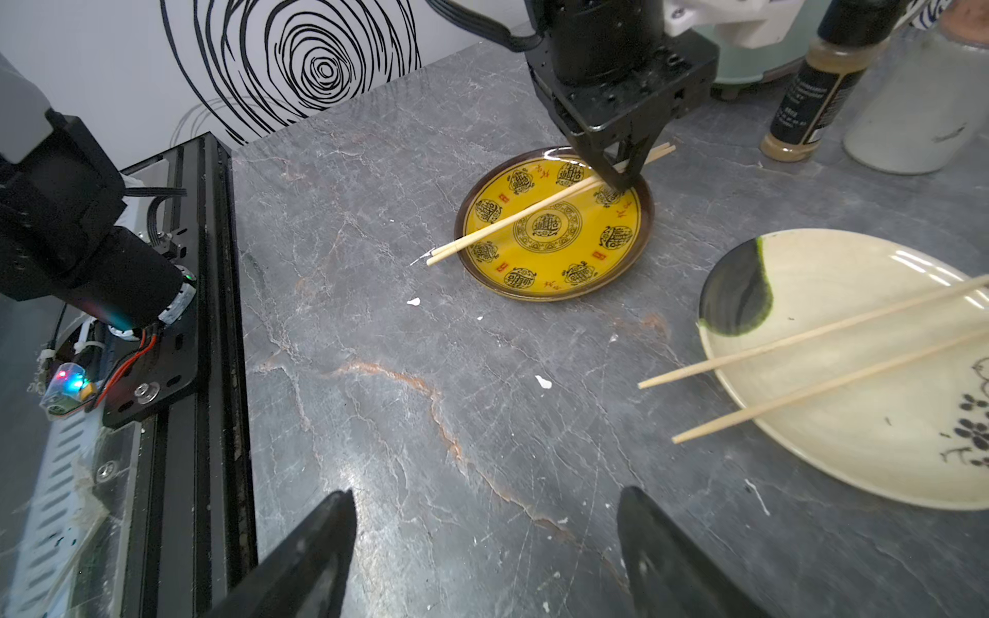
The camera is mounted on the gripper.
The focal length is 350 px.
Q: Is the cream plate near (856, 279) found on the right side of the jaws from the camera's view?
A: yes
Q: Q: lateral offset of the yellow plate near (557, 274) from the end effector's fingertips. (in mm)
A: 52 millimeters to the right
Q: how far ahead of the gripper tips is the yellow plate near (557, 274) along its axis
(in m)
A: roughly 0.177 meters
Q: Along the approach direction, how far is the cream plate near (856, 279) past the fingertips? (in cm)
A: roughly 13.6 centimeters
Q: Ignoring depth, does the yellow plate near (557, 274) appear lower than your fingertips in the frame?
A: no
